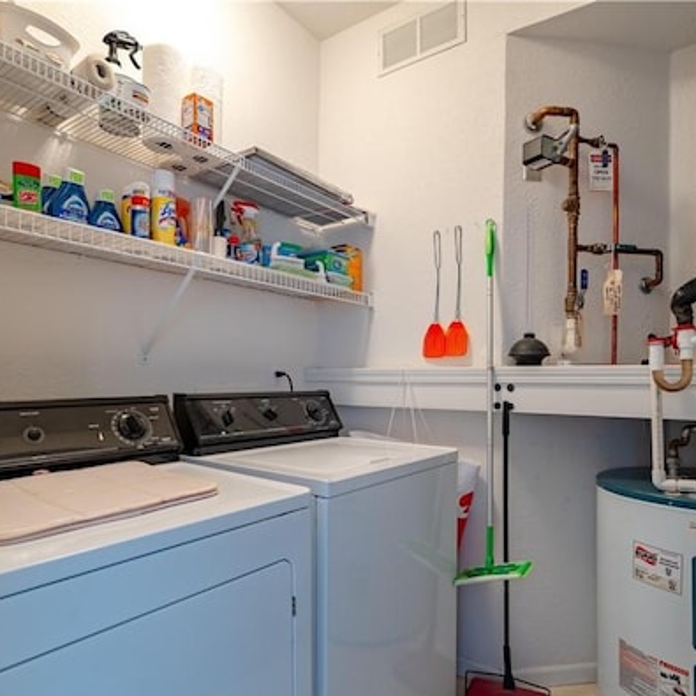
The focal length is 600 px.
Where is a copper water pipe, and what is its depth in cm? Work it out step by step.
Position in the image: (614, 244)
Edges: (614, 143), (614, 363)
Apparent size = 363 − 143 = 220 px
Physical size ≈ 74.2 cm
Depth = focal length × physical size / apparent size = 600 × 74.2 / 220 = 202.4 cm
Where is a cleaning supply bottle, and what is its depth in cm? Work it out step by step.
Position in the image: (164, 207)
Edges: (162, 170), (164, 242)
Apparent size = √((164 − 162)² + (242 − 170)²) = 72 px
Physical size ≈ 19.5 cm
Depth = focal length × physical size / apparent size = 600 × 19.5 / 72 = 162.5 cm
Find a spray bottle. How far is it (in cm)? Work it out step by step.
Position in the image: (125, 88)
Edges: (124, 32), (127, 136)
Apparent size = √((127 − 124)² + (136 − 32)²) = 104 px
Physical size ≈ 26.0 cm
Depth = focal length × physical size / apparent size = 600 × 26.0 / 104 = 150.0 cm
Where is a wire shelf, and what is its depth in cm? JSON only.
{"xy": [50, 231], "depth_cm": 135.8}
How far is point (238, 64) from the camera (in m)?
2.09
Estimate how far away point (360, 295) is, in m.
2.24
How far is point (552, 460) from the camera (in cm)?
199.1
